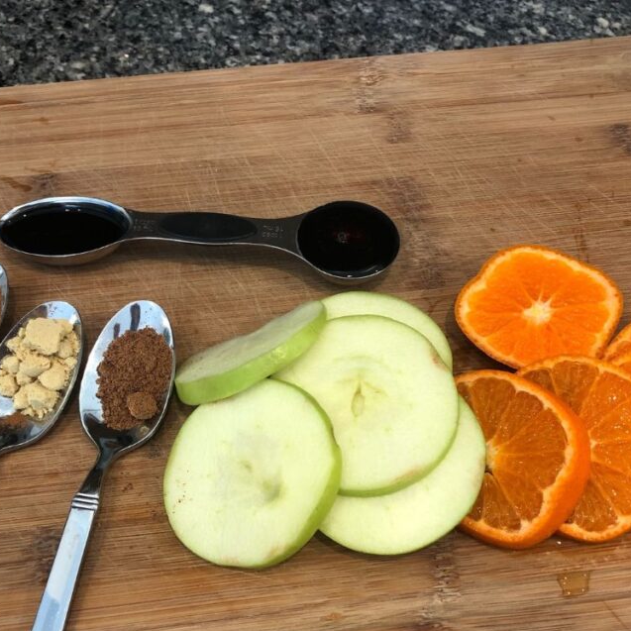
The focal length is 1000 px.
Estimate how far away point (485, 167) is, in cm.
43.6
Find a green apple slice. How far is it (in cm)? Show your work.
Position in the image: (253, 475)
Edge pixels: (193, 553), (309, 396)
Size in pixels = sqrt((309 - 193)^2 + (553 - 396)^2) = 195 px
Physical size ≈ 6.6 cm
Depth = focal length * physical size / size in pixels = 1000 * 6.6 / 195 = 33.8 cm
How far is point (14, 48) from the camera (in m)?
0.499
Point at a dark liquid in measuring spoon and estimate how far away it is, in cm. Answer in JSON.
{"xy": [61, 230], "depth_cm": 41.0}
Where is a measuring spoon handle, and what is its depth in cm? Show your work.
Position in the image: (214, 229)
Edge pixels: (131, 225), (295, 234)
Size in pixels = sqrt((295 - 131)^2 + (234 - 225)^2) = 164 px
Physical size ≈ 6.7 cm
Depth = focal length * physical size / size in pixels = 1000 * 6.7 / 164 = 40.9 cm
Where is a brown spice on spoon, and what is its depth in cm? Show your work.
Position in the image: (134, 378)
Edge pixels: (118, 429), (149, 328)
Size in pixels = sqrt((149 - 118)^2 + (429 - 328)^2) = 106 px
Physical size ≈ 4.0 cm
Depth = focal length * physical size / size in pixels = 1000 * 4.0 / 106 = 37.7 cm
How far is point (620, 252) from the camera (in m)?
0.415
